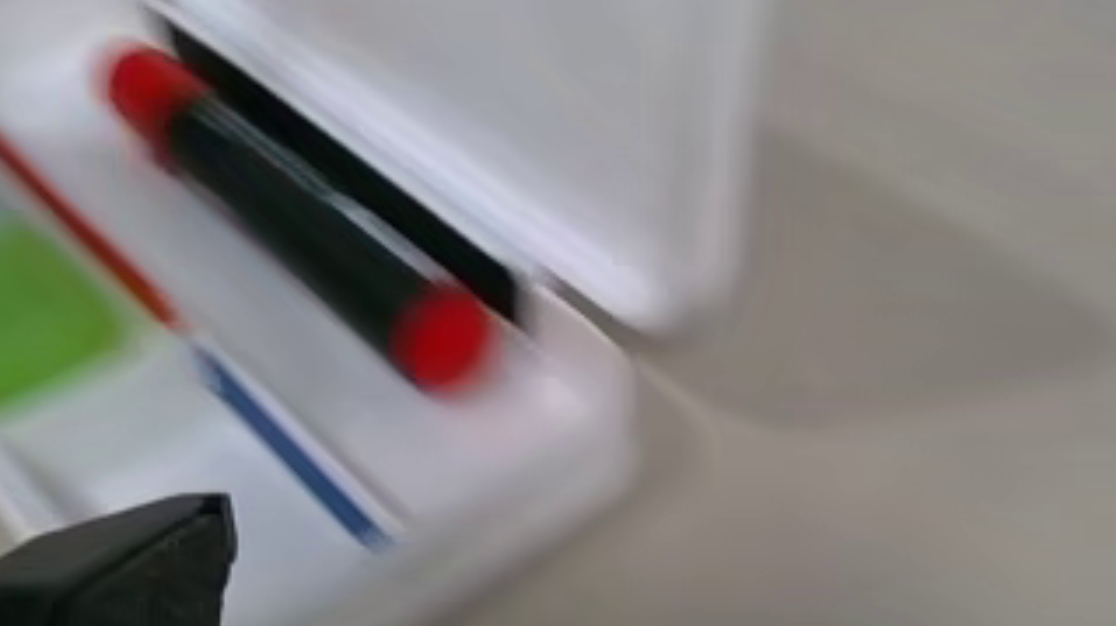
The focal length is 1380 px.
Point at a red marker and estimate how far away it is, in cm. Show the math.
Location: (421, 319)
Edges: (269, 248), (327, 182)
Apparent size = sqrt((327 - 269)**2 + (248 - 182)**2) = 88 px
Real size ~ 1.5 cm
Depth = focal length * real size / apparent size = 1380 * 1.5 / 88 = 23.5 cm
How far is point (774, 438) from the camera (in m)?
0.216
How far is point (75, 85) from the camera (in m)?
0.307
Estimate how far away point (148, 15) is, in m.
0.305
